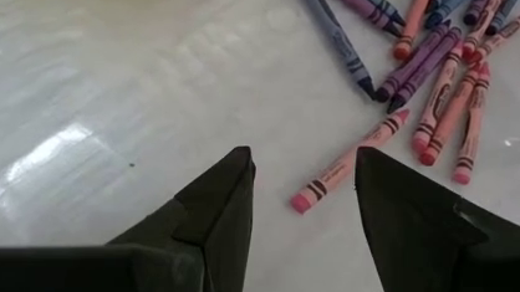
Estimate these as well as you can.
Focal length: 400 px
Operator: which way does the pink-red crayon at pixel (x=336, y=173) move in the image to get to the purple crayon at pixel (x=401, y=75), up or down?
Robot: Up
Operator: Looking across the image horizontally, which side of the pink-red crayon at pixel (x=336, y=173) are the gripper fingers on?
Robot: Left
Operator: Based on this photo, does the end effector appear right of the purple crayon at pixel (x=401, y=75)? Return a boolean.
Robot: False
